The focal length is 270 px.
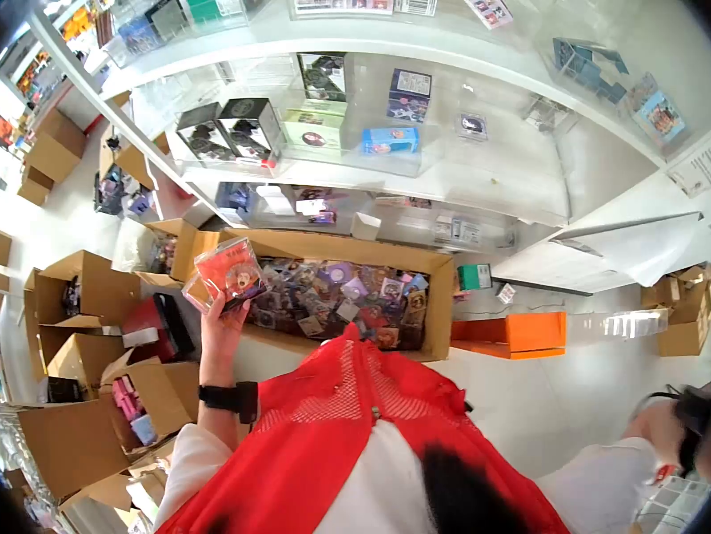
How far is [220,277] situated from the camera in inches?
15.28

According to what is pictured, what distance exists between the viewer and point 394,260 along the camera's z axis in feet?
3.80

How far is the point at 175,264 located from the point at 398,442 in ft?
3.69

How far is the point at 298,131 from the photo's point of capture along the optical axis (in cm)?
57.9

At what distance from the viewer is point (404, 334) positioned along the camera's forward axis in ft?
3.59

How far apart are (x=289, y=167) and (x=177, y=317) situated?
3.369 feet

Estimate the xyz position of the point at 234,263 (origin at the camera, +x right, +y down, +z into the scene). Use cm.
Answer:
(-18.7, -0.6, 39.3)

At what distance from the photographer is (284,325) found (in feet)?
3.76

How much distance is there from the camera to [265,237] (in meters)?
1.18

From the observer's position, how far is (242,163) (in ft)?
2.11

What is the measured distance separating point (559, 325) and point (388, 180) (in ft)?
2.02

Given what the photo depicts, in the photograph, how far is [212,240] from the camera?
116.1 cm

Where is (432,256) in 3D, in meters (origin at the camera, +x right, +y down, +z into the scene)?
(0.283, -0.037, 0.977)

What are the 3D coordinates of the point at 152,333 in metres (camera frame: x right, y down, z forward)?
(-0.930, 0.305, 0.972)

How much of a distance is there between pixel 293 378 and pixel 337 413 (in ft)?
0.49

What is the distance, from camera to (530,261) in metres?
1.09

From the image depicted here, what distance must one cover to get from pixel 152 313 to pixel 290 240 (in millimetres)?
906
